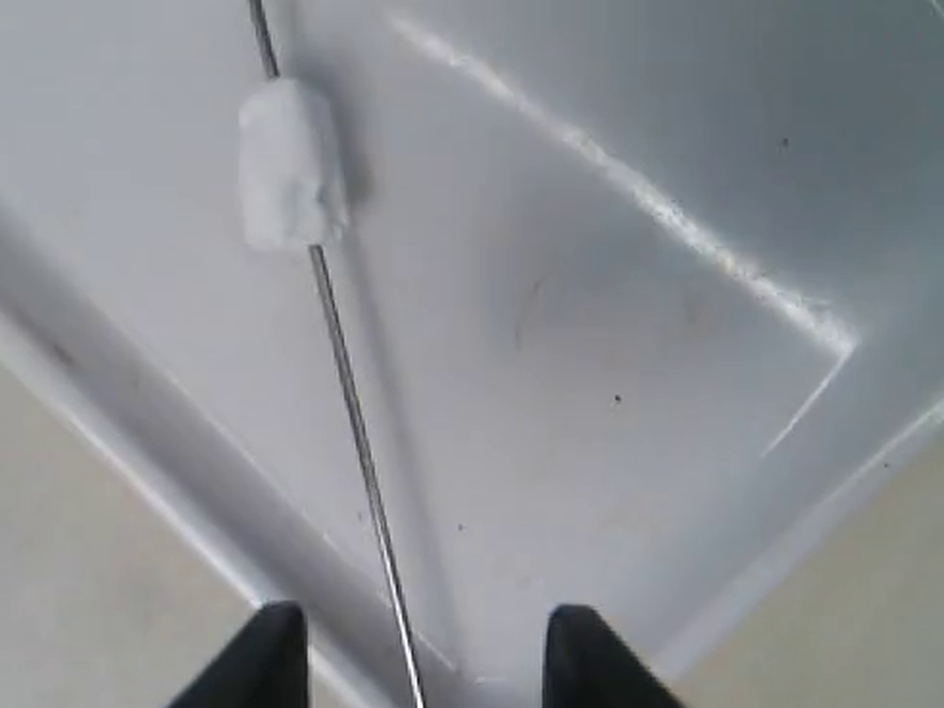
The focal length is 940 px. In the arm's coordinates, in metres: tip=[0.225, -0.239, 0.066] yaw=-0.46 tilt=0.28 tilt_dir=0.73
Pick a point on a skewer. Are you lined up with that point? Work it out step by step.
Skewer: at (368, 464)
Where the gripper would land: (391, 544)
Error right in the image ≈ -0.004 m
Error up in the image ≈ 0.016 m
Image right, in the arm's axes = (cos(yaw), sin(yaw)) = (cos(-0.46), sin(-0.46)) = (0.896, -0.444)
Image up, in the arm's axes = (-sin(yaw), cos(yaw)) = (0.444, 0.896)
Move = error right × image right + error up × image up = -0.004 × (0.896, -0.444) + 0.016 × (0.444, 0.896) = (0.004, 0.016) m
Goal = tip + move = (0.225, -0.239) + (0.004, 0.016) = (0.229, -0.223) m
Length of the move = √(0.004² + 0.016²) = 0.016 m
Lined up (within 0.02 m)? 0.016 < 0.02, so yes
